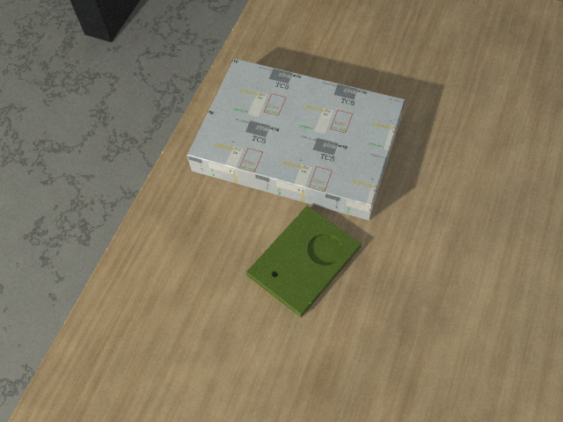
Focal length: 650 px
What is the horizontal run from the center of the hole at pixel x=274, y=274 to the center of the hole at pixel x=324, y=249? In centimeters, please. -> 5.0
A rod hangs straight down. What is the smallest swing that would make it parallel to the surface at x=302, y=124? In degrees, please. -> 90
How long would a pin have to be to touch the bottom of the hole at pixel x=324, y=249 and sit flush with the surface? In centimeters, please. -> 0.4
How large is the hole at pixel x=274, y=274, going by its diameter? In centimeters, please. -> 0.6
